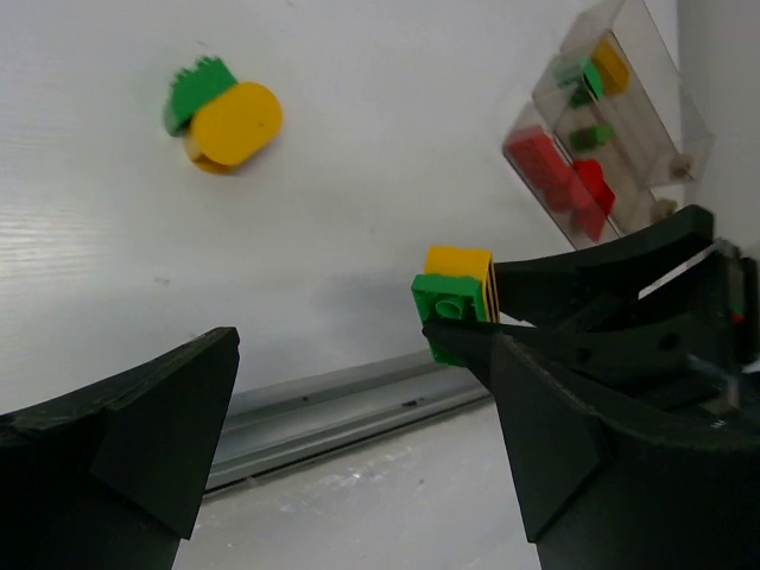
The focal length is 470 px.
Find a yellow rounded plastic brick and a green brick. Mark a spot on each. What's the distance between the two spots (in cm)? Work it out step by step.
Yellow rounded plastic brick: pixel (241, 121), depth ≈ 29.2 cm
Green brick: pixel (196, 86), depth ≈ 27.8 cm
Offset in the image plane ≈ 2.8 cm
Depth offset = 29.2 − 27.8 = 1.4 cm
Total distance = √(offset in the image plane² + depth offset²) = √(2.8² + 1.4²) = 3.1 cm
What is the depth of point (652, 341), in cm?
16.2
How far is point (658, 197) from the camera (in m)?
0.588
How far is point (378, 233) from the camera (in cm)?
38.6
